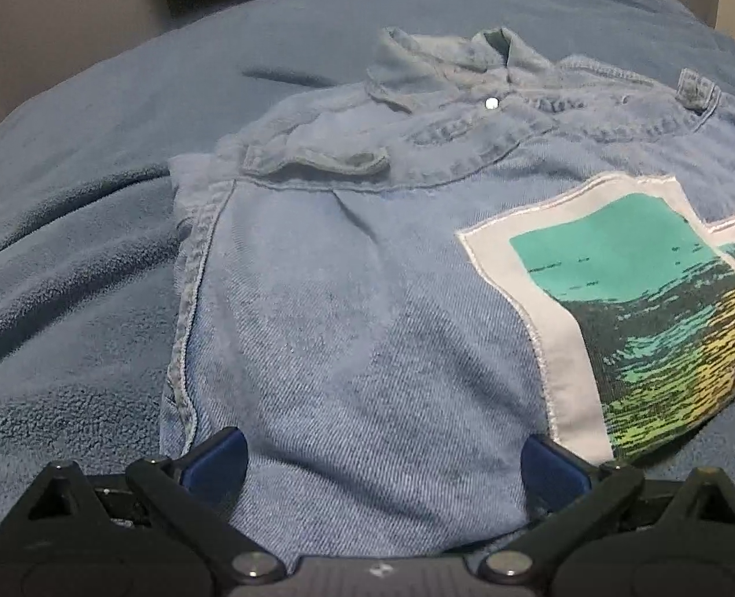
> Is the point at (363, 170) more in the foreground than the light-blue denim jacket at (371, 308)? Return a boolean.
False
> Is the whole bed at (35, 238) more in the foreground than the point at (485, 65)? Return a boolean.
True
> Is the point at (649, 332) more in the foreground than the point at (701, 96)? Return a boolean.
True
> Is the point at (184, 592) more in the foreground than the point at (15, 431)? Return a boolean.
True
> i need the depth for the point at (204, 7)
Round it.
1.29 m.
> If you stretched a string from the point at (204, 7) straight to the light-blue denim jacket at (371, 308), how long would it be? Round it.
1.71 m.
